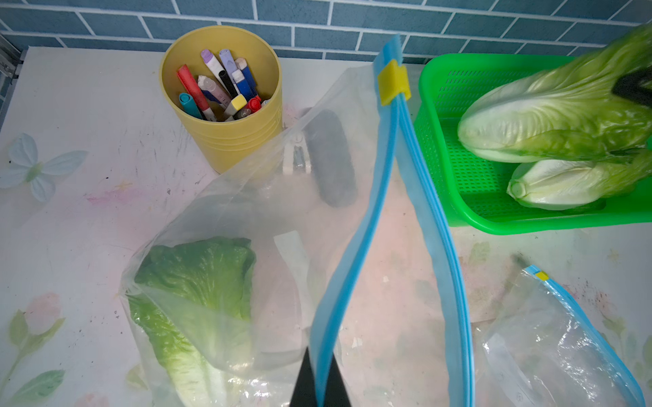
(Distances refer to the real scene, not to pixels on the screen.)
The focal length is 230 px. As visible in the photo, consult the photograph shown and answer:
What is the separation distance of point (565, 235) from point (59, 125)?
2.802 feet

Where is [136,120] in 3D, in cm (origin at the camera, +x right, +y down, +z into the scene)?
(-29.6, -14.9, 37.1)

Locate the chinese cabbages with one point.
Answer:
(190,299)

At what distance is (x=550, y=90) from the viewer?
11.17 inches

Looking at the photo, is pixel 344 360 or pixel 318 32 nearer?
pixel 344 360

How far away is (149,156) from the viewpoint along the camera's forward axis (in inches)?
14.02

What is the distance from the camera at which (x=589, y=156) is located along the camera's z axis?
27.9cm

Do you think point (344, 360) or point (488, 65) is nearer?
point (344, 360)

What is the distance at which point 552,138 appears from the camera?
288 mm

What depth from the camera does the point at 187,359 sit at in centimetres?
24.0

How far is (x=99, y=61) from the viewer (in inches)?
15.55

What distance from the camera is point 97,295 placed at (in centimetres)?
29.8

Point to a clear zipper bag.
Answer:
[357,264]

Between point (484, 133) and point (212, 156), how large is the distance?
1.226ft

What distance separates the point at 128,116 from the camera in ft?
1.22

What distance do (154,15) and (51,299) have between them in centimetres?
42.0

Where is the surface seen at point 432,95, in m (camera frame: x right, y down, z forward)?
(0.191, -0.193, 0.383)

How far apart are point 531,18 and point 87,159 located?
787 millimetres
